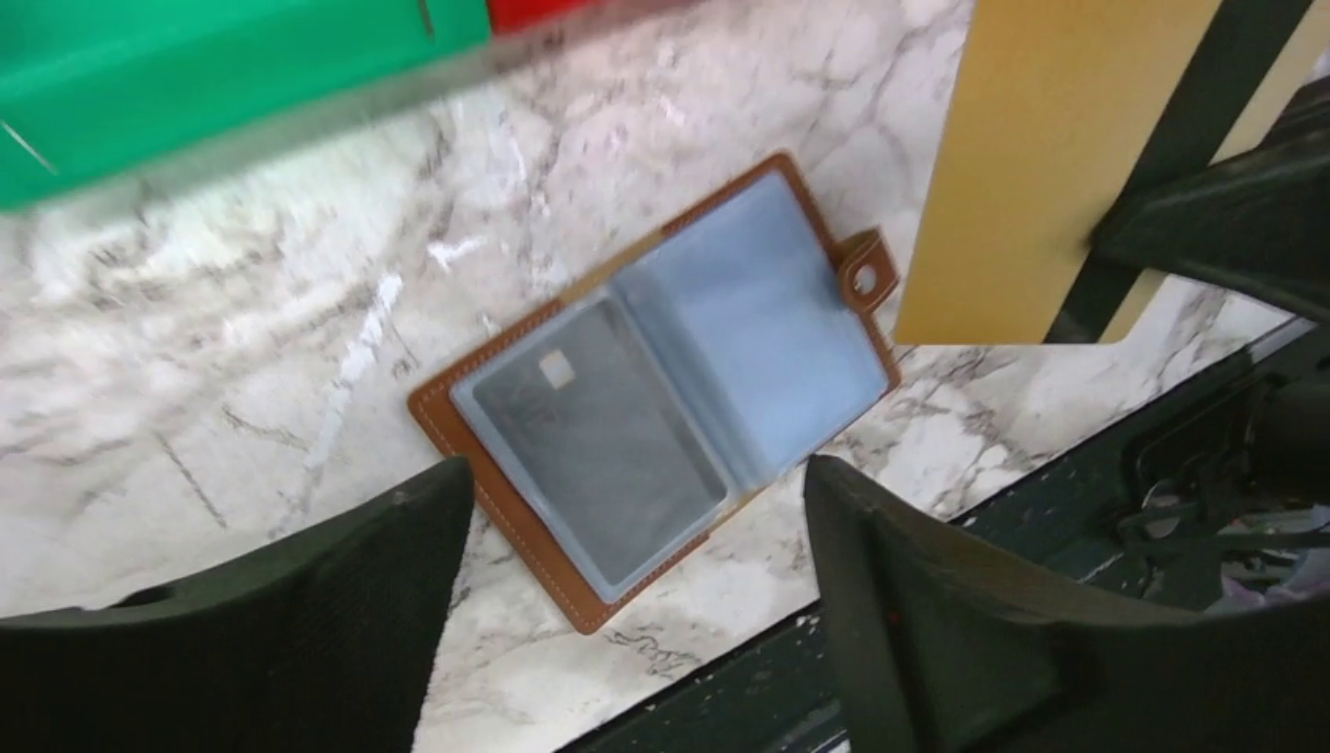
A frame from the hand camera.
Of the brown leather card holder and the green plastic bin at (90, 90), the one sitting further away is the brown leather card holder.
